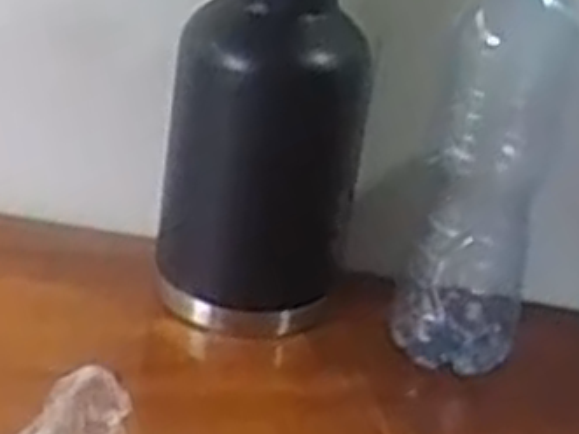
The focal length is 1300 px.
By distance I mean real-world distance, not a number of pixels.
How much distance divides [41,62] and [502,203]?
13.31 inches

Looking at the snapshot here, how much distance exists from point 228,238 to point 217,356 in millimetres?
76

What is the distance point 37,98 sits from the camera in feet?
3.061

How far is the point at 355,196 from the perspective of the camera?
3.117ft

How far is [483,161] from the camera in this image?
2.838 feet

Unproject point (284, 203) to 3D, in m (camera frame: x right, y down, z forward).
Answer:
(-0.003, -0.008, 0.828)

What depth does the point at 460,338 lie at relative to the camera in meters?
0.859

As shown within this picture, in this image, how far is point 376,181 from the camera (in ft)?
3.062

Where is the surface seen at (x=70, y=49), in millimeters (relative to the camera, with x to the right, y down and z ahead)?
(-155, -119, 913)

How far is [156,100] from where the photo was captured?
904 mm

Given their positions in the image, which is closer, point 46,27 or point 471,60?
point 471,60

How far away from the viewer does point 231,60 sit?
0.811 meters

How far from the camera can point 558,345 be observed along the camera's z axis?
0.954m

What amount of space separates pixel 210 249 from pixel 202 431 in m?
0.133

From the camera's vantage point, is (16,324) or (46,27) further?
(46,27)

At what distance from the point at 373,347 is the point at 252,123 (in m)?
0.172

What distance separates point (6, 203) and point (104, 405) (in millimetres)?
297

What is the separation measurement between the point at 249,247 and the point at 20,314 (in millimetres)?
153

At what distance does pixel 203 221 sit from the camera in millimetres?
853

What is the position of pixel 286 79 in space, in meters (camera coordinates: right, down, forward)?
(-0.002, -0.084, 0.800)

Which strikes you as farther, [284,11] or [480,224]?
[480,224]
